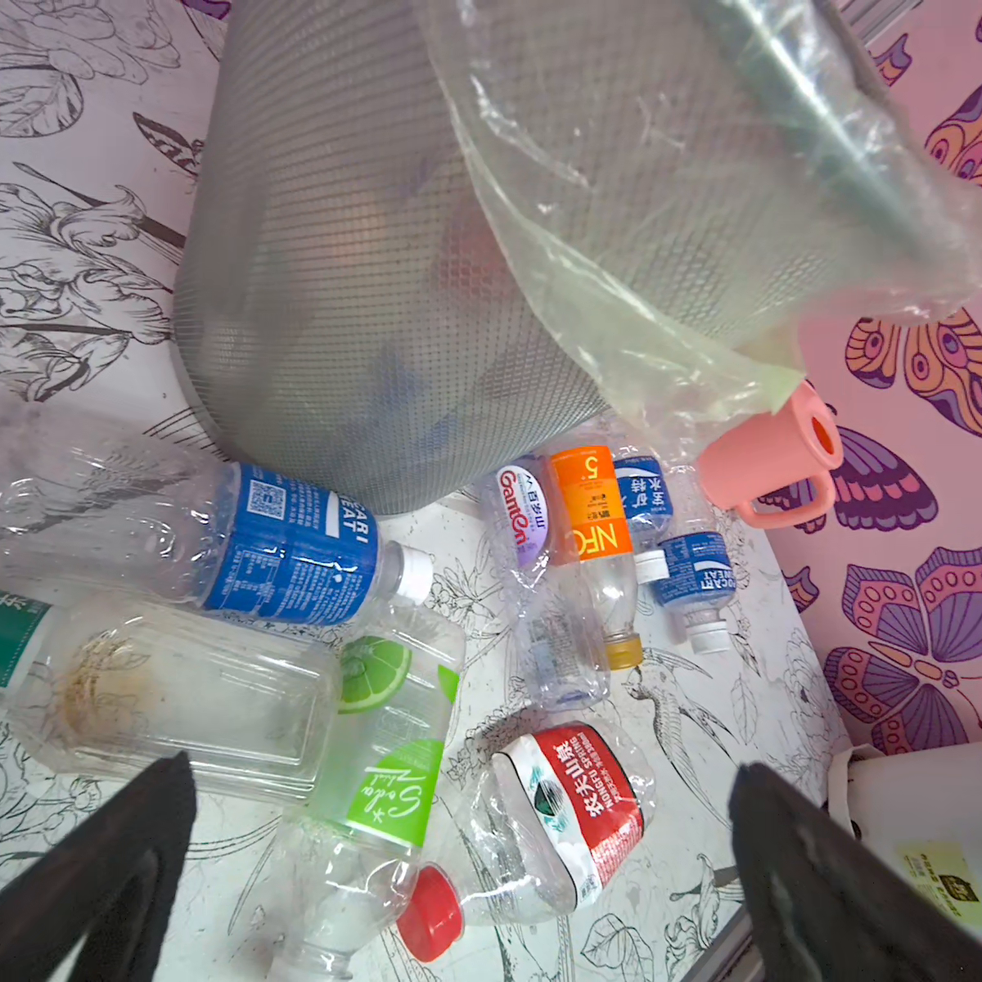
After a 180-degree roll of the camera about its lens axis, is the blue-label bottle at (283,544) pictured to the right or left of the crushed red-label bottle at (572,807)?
right
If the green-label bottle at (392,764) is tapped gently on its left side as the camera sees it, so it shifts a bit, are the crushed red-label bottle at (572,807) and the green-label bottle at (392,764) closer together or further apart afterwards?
closer together
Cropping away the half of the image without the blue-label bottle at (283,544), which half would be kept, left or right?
left
